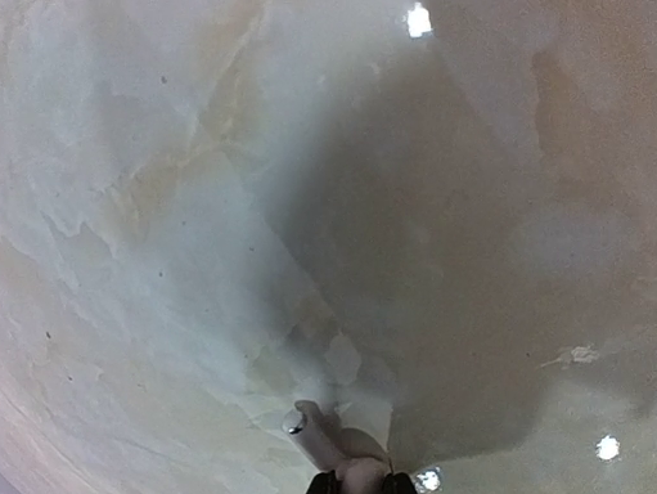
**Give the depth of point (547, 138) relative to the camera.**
Somewhere near 5.1 centimeters.

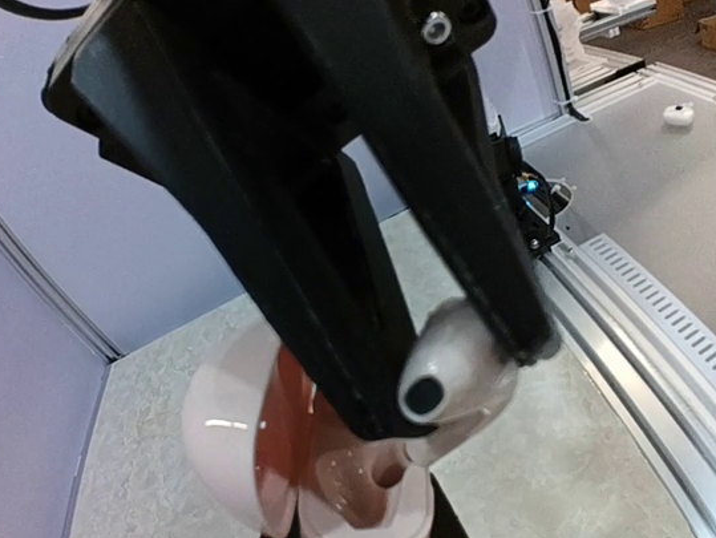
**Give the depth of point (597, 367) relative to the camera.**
Somewhere near 38.1 centimeters.

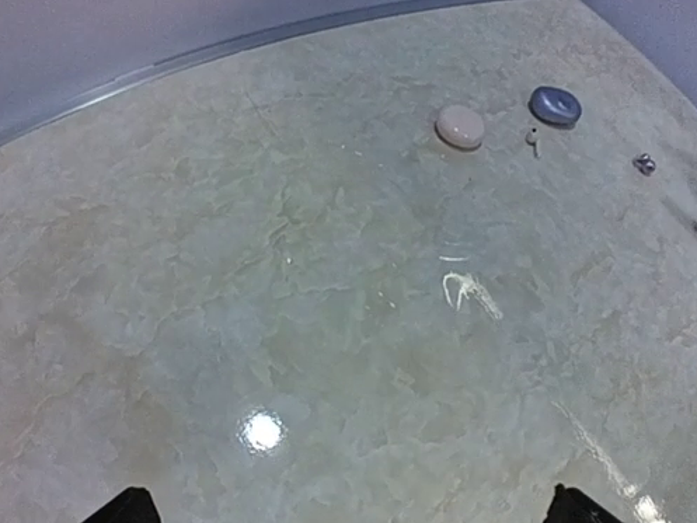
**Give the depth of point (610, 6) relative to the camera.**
Somewhere near 72.5 centimeters.

